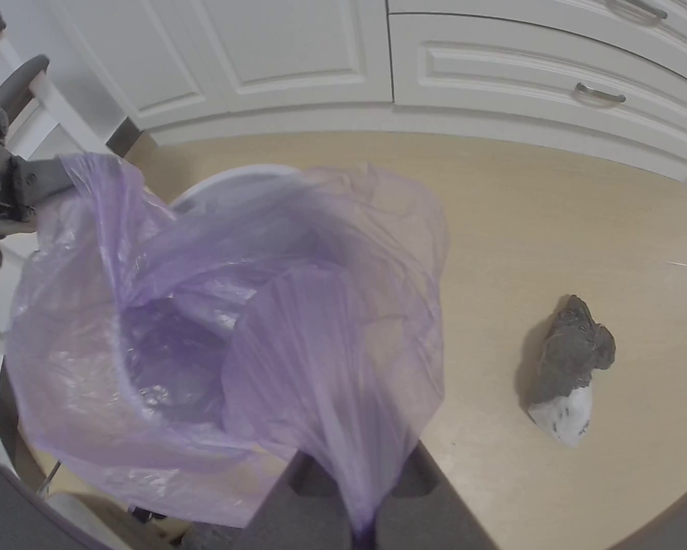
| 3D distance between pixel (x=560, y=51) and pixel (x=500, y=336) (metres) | 0.47 |
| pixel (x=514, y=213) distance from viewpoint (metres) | 0.42 |
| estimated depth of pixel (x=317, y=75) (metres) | 0.45 |
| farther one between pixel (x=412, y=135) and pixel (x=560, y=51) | pixel (x=412, y=135) |
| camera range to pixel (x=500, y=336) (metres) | 0.35 |
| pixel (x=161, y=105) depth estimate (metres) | 0.57 |
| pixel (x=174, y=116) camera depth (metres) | 0.60 |
